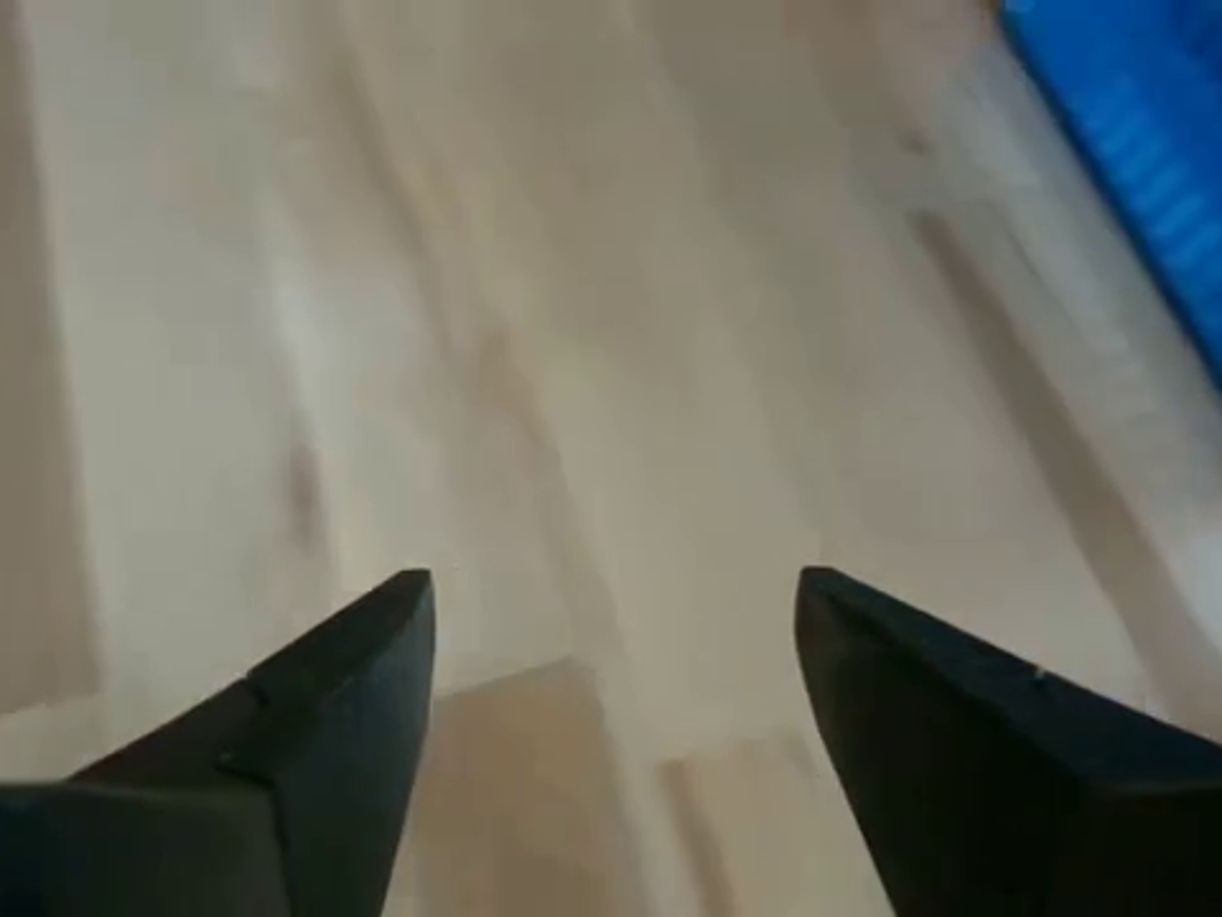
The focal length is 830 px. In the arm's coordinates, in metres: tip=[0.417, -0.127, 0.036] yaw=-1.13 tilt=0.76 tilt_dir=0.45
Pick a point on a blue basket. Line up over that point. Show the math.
Blue basket: at (1192, 85)
Spot straight below the gripper: (613, 651)
Error right in the image ≈ 0.108 m
Error up in the image ≈ 0.097 m
Image right, in the arm's axes = (cos(yaw), sin(yaw)) = (cos(-1.13), sin(-1.13)) = (0.427, -0.904)
Image up, in the arm's axes = (-sin(yaw), cos(yaw)) = (0.904, 0.427)
Move = error right × image right + error up × image up = 0.108 × (0.427, -0.904) + 0.097 × (0.904, 0.427) = (0.134, -0.056) m
New position = tip + move = (0.417, -0.127) + (0.134, -0.056) = (0.551, -0.183) m
Distance to move = √(0.134² + (-0.056)²) = 0.145 m
Lined up to begin with (within 0.02 m)? 0.145 ≥ 0.02, so no
